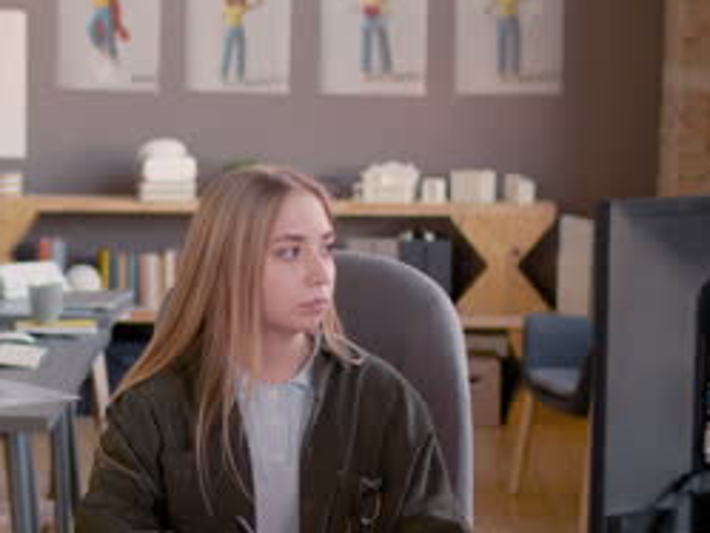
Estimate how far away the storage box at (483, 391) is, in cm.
731.6
